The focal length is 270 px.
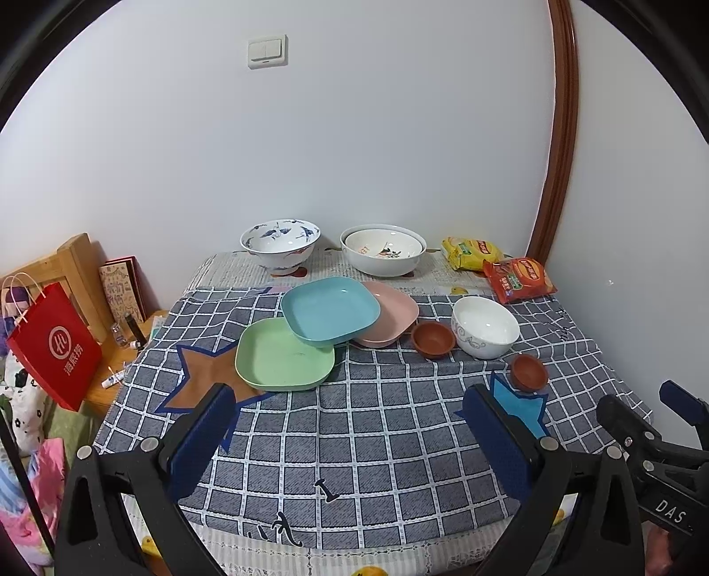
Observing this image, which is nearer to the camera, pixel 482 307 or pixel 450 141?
pixel 482 307

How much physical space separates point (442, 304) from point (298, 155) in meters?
0.473

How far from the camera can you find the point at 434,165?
60.5 cm

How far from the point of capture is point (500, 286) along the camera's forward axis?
1.748 ft

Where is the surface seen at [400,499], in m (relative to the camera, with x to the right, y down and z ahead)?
(0.056, 0.211, 0.246)

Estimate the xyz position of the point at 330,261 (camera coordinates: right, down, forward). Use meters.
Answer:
(-0.046, -0.114, 0.654)

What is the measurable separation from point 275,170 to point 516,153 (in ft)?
2.175

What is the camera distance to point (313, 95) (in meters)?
0.484

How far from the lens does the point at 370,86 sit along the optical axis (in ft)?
1.567

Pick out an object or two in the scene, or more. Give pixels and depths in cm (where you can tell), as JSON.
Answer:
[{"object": "blue plate", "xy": [330, 313], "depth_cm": 44.7}, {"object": "brown bowl", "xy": [433, 339], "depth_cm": 44.2}, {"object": "white bowl", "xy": [485, 326], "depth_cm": 44.7}, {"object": "pink plate", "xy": [395, 315], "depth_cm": 49.2}, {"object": "red paper bag", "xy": [53, 346]}, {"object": "blue-patterned bowl", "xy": [280, 244]}]

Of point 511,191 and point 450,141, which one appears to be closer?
point 450,141

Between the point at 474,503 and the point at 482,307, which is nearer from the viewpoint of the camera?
the point at 474,503

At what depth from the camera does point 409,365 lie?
14.99 inches

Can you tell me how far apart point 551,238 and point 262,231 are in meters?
0.856

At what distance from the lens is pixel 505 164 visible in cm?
59.9

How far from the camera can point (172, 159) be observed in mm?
519

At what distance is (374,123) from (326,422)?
0.626m

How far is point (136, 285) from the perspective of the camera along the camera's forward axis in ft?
2.181
